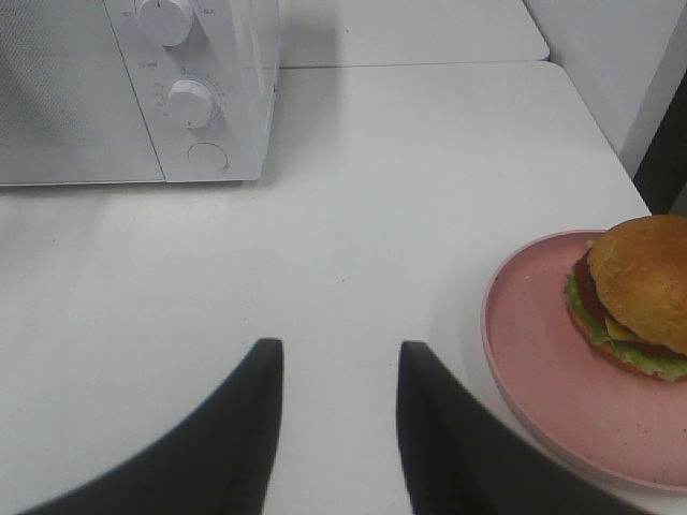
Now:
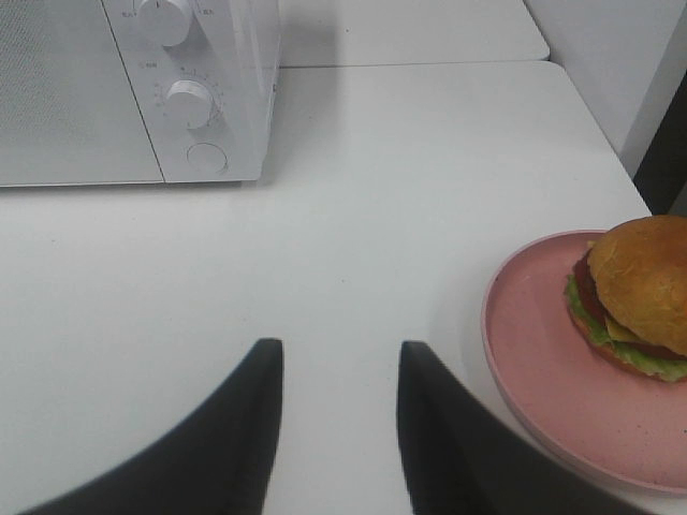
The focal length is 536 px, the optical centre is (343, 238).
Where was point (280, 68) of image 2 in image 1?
[281, 68]
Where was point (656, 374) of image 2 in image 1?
[655, 373]
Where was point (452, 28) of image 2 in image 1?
[452, 28]
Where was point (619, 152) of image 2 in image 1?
[619, 153]
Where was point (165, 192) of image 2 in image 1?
[166, 192]
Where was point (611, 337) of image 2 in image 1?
[610, 336]
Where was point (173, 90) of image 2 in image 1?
[174, 90]
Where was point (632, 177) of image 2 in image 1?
[632, 177]
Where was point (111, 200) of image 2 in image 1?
[111, 199]
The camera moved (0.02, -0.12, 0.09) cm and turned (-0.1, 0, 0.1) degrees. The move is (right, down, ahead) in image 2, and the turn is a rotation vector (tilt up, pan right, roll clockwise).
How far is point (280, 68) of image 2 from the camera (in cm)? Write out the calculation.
In image 1: (281, 68)
Lens distortion: small
Without the rotation = (281, 68) rotated by (0.1, 0, -0.1) degrees = (281, 67)
Shift in x = 281 - 280 = 1 px, too small to triangulate
Depth by eye ≈ 63.1 cm
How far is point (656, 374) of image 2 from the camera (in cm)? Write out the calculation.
In image 1: (655, 373)
Lens distortion: small
Without the rotation = (655, 373) rotated by (0.1, 0, -0.1) degrees = (655, 371)
Shift in y = 371 - 374 = -3 px, too small to triangulate
Depth by eye ≈ 33.4 cm
